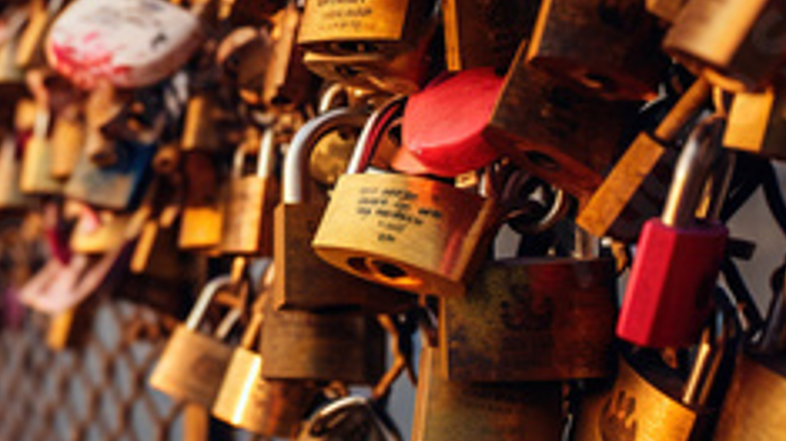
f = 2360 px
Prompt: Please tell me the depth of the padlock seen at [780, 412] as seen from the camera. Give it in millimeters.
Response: About 545 mm

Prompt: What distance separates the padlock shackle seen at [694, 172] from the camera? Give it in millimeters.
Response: About 564 mm

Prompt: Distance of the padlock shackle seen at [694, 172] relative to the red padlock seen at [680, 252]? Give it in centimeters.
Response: About 2.0 cm

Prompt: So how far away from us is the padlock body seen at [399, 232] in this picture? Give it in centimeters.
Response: About 60.9 cm

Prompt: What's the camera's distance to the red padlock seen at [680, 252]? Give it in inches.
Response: About 22.0 in

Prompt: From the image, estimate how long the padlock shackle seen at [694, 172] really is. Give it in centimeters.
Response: About 2.8 cm

